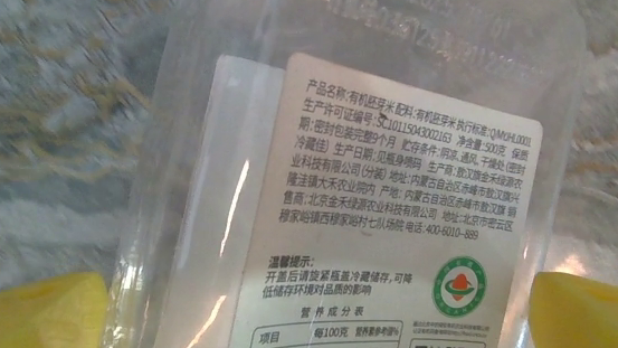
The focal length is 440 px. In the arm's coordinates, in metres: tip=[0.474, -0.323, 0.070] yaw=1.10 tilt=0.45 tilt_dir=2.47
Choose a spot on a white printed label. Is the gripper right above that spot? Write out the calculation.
White printed label: at (396, 309)
Going straight down, the gripper lands at: (316, 299)
Gap right in the image ≈ 0.013 m
Gap up in the image ≈ 0.002 m
Image right, in the arm's axes = (cos(yaw), sin(yaw)) = (cos(1.10), sin(1.10)) = (0.454, 0.891)
Image up, in the arm's axes = (-sin(yaw), cos(yaw)) = (-0.891, 0.454)
Move = gap right × image right + gap up × image up = 0.013 × (0.454, 0.891) + 0.002 × (-0.891, 0.454) = (0.004, 0.012) m
Goal = tip + move = (0.474, -0.323) + (0.004, 0.012) = (0.478, -0.311) m
Distance to move = √(0.004² + 0.012²) = 0.013 m
Lined up (within 0.02 m)? 0.013 < 0.02, so yes
